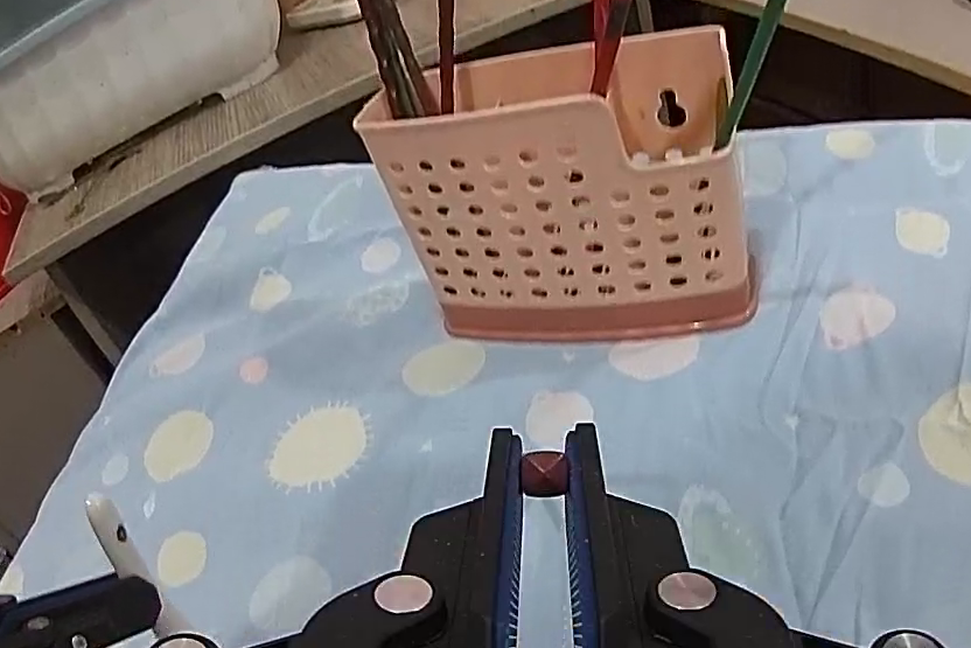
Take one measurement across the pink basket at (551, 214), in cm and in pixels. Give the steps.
Actual span ~ 16.0 cm
Opposite edges: (535, 51), (577, 340)
Span in pixels = sqrt((577 - 535)**2 + (340 - 51)**2) = 292 px
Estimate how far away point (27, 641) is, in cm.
13.1
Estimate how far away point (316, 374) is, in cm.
43.5
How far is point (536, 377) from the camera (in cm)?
39.0
